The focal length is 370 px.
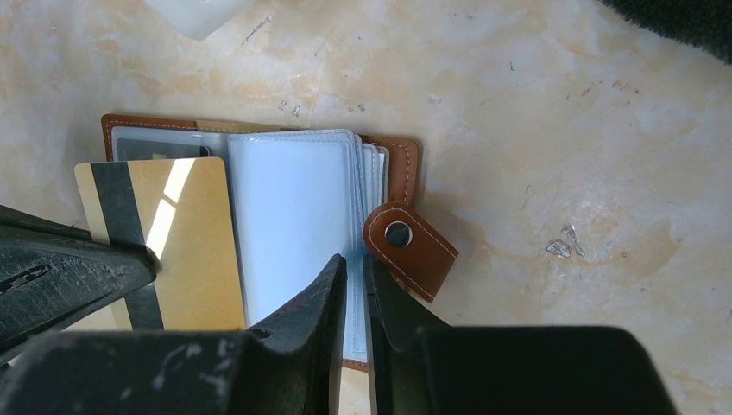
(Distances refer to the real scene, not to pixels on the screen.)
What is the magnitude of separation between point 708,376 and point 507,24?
13.8cm

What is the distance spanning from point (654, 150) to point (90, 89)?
0.813ft

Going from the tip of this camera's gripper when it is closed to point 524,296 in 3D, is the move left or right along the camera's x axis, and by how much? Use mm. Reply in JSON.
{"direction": "right", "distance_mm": 64}

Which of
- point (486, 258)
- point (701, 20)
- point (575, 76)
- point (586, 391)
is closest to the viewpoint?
point (586, 391)

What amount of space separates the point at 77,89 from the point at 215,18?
118 millimetres

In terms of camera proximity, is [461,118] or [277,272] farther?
[277,272]

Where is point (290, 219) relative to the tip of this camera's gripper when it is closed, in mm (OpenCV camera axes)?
(-27, -17, 6)

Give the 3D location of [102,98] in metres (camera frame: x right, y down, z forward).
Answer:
(-0.134, -0.057, 0.187)

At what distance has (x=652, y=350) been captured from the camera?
131mm

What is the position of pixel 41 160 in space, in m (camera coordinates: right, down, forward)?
(-0.187, -0.028, 0.212)

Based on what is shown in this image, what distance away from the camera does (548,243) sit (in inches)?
5.29

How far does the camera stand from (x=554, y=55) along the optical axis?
122 mm

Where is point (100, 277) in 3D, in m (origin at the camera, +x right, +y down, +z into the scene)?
(-0.105, 0.027, 0.147)

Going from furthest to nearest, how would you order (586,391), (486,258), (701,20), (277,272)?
(277,272)
(486,258)
(701,20)
(586,391)

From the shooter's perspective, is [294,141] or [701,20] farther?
[294,141]

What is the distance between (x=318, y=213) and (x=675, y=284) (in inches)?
5.05

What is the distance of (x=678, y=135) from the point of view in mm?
115

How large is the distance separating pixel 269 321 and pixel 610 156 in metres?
0.12

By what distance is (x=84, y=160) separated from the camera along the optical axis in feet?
0.66

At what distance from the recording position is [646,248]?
0.12 meters

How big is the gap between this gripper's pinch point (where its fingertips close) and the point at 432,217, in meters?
0.04

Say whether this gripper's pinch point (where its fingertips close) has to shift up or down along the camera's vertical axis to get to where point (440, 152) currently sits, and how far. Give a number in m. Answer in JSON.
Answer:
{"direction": "up", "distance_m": 0.042}

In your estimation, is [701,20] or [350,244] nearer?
[701,20]

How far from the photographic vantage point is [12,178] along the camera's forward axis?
0.731 ft

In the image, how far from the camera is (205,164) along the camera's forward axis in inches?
5.93

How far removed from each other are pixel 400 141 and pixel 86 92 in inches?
6.62

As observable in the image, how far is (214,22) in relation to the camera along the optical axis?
0.13 meters
